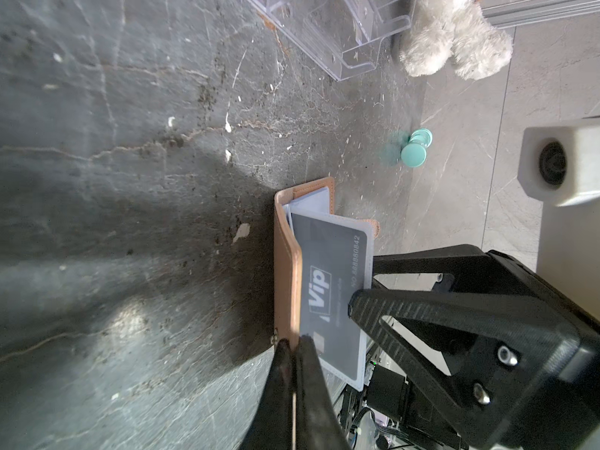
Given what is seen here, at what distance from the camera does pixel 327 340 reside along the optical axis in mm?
156

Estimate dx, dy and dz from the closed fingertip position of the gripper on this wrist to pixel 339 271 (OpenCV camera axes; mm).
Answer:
(24, -24, 42)

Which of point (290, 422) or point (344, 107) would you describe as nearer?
point (290, 422)

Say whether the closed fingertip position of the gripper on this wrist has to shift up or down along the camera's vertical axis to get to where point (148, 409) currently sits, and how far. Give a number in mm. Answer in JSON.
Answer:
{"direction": "down", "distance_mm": 24}

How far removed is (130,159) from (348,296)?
115mm

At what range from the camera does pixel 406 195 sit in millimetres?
618

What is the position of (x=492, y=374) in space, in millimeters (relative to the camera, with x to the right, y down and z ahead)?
(87, 62, 118)

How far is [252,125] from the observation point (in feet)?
0.43

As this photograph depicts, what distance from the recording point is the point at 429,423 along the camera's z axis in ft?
1.21

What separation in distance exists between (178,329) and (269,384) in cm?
5.9

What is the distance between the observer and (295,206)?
168mm

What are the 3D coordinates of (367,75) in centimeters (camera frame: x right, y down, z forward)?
(7.3, -15.2, 26.7)

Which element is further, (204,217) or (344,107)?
(344,107)

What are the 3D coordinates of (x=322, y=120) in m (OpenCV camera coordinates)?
(0.018, -0.077, 0.195)

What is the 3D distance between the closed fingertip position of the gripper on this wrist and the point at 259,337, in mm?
76

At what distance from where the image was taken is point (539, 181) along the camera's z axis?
0.386 ft

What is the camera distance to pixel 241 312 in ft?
0.48

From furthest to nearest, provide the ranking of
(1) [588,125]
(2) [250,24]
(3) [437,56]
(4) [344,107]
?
(3) [437,56] → (4) [344,107] → (2) [250,24] → (1) [588,125]

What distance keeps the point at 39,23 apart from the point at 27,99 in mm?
18

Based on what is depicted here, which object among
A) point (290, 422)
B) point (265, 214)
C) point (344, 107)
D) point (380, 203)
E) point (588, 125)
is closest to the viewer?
point (290, 422)

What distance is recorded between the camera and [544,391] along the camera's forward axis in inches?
4.42

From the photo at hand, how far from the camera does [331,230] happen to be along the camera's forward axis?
137mm

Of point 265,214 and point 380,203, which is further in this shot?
point 380,203

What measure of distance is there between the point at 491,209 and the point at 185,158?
747 mm

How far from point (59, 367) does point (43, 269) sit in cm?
3.0

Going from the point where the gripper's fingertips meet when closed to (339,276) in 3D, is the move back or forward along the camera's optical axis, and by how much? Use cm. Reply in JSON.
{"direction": "forward", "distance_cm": 4.3}

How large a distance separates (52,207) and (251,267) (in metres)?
0.09
